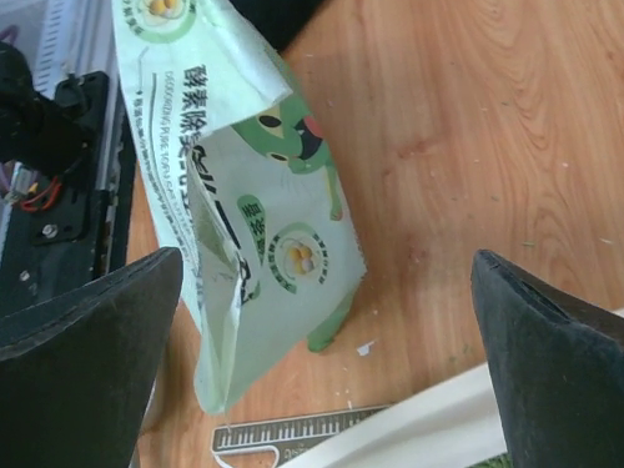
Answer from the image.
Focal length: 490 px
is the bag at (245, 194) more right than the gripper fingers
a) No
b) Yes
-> a) No
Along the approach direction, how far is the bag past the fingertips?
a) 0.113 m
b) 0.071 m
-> b) 0.071 m
